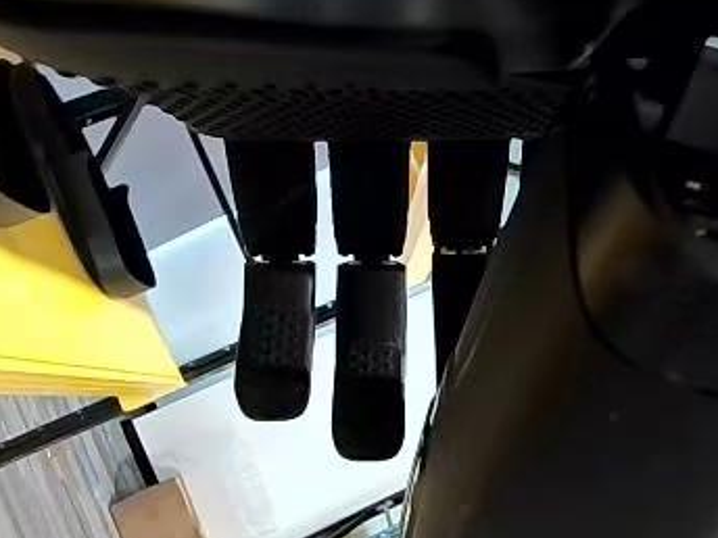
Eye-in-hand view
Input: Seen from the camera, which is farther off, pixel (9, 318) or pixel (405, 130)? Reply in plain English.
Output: Pixel (9, 318) is farther.
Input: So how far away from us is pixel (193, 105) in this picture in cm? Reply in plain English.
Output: It's about 8.2 centimetres away.
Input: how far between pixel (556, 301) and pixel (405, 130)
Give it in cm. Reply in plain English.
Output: About 3.7 centimetres, straight-line.
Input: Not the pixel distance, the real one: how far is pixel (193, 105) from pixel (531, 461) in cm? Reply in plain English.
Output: 6.0 centimetres
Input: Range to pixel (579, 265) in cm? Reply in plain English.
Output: Roughly 5.9 centimetres.
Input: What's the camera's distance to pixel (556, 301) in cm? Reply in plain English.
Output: 6.2 centimetres, roughly.
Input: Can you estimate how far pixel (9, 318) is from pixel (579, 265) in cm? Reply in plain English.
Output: approx 53.4 centimetres
